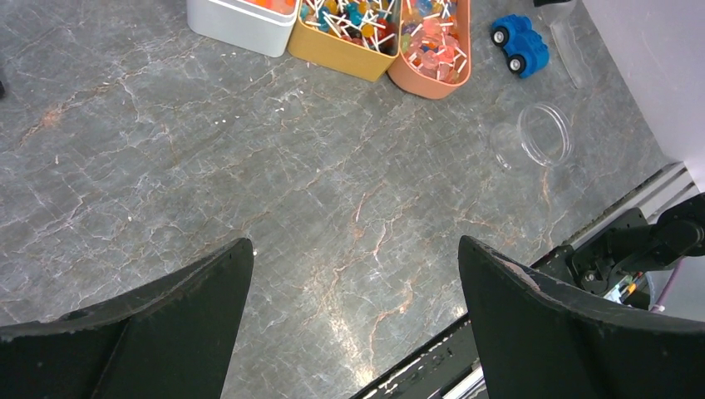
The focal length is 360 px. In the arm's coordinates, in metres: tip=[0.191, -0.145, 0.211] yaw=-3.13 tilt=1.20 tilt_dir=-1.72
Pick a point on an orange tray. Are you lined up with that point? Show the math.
Orange tray: at (412, 82)
Going straight down, the gripper lands at: (273, 279)
Gap right in the image ≈ 0.144 m
Gap up in the image ≈ 0.227 m
Image right, in the arm's axes = (cos(yaw), sin(yaw)) = (cos(-3.13), sin(-3.13)) = (-1.000, -0.012)
Image up, in the arm's axes = (-sin(yaw), cos(yaw)) = (0.012, -1.000)
Move = gap right × image right + gap up × image up = 0.144 × (-1.000, -0.012) + 0.227 × (0.012, -1.000) = (-0.141, -0.229) m
Target = tip + move = (0.191, -0.145) + (-0.141, -0.229) = (0.050, -0.374) m
Length of the move = √((-0.141)² + (-0.229)²) = 0.269 m
Lined up (within 0.02 m)? 0.269 ≥ 0.02, so no
